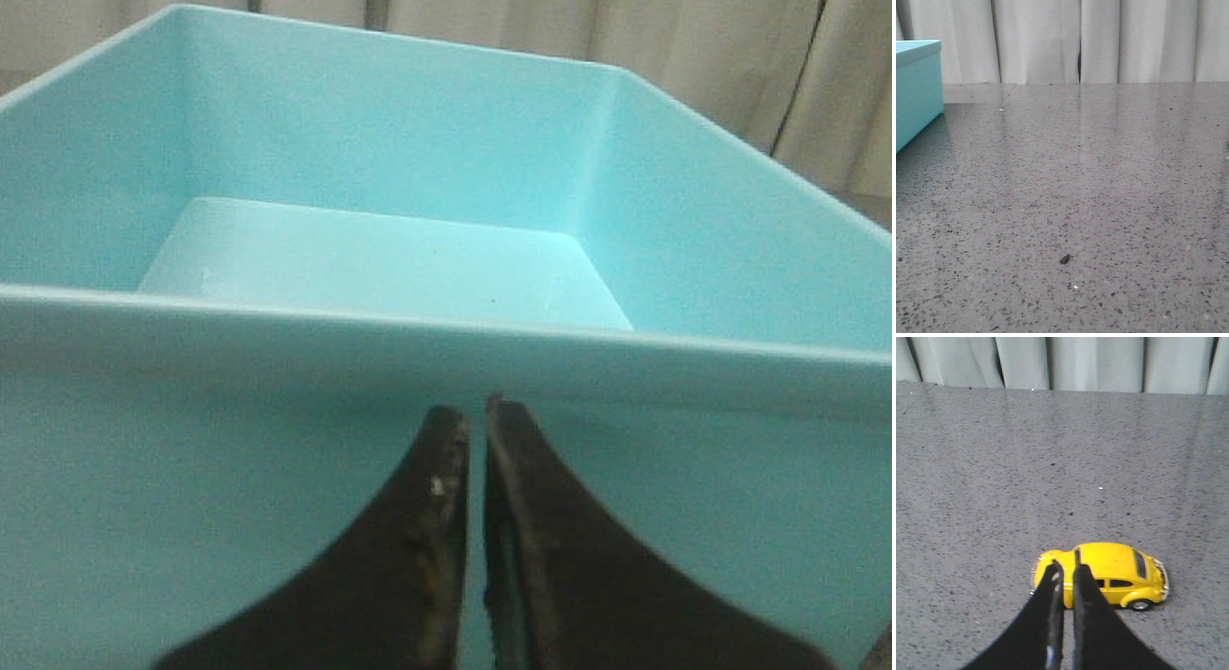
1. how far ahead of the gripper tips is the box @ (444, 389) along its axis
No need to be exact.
Approximately 1 inch.
